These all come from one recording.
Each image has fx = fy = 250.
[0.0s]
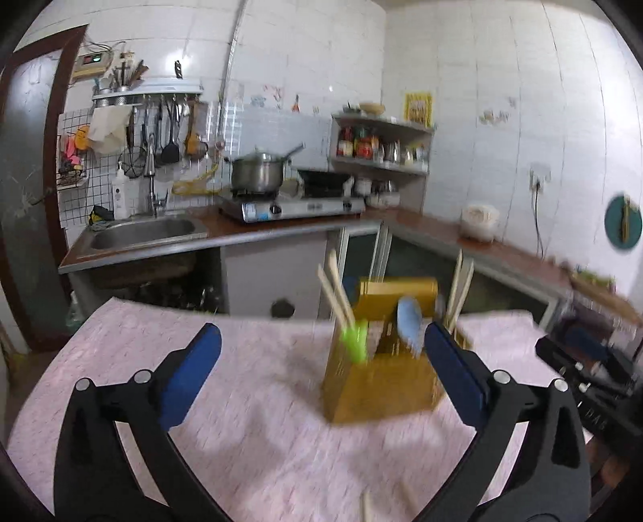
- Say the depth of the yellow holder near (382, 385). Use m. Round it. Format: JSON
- {"estimate_m": 0.23}
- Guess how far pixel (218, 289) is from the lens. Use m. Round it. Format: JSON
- {"estimate_m": 0.95}
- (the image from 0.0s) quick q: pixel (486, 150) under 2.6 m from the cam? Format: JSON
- {"estimate": true}
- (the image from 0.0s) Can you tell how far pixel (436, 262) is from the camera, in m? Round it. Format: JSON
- {"estimate_m": 1.20}
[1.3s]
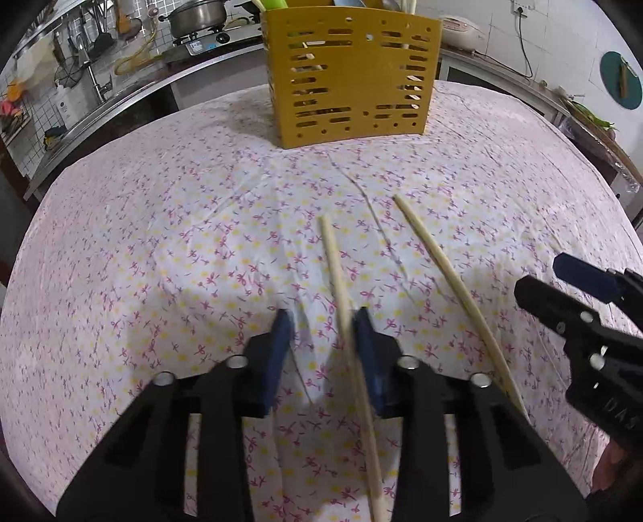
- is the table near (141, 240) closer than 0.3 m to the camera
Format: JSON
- {"estimate": true}
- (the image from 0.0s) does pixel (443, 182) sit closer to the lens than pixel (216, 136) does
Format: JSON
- {"estimate": false}
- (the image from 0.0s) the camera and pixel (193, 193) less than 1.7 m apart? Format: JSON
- {"estimate": true}
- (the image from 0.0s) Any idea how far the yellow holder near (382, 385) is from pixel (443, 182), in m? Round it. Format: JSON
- {"estimate_m": 1.73}
